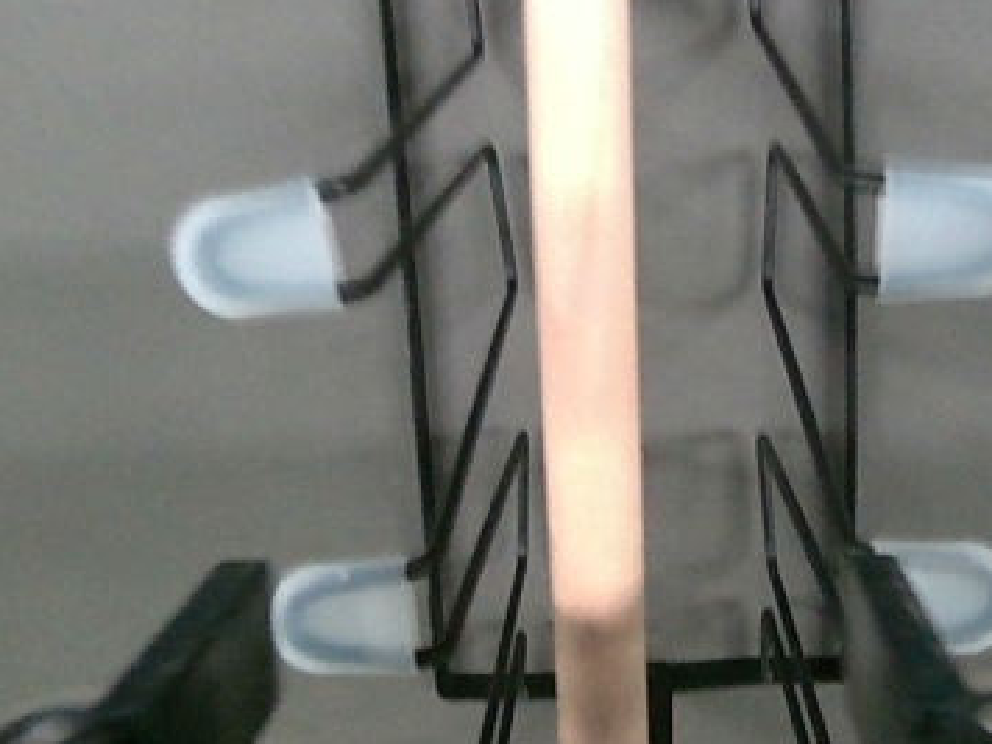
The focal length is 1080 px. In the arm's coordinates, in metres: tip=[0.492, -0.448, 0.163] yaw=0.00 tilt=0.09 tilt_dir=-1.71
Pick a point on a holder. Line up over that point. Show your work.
Holder: at (842, 385)
Going straight down, the gripper lands at: (569, 582)
Gap right in the picture ≈ 0.073 m
Gap up in the picture ≈ -0.016 m (measured in the arm's xy plane; from this camera angle, the point appears above the landing spot)
Picture right, in the arm's axes = (cos(yaw), sin(yaw)) = (cos(0.00), sin(0.00)) = (1.000, 0.000)
Picture up, in the arm's axes = (-sin(yaw), cos(yaw)) = (0.000, 1.000)
Move = gap right × picture right + gap up × picture up = 0.073 × (1.000, 0.000) + (-0.016) × (0.000, 1.000) = (0.073, -0.016) m
New position = tip + move = (0.492, -0.448) + (0.073, -0.016) = (0.565, -0.464) m
Distance to move = √(0.073² + (-0.016)²) = 0.075 m
Lined up before the move (within 0.02 m)? 0.075 ≥ 0.02, so no
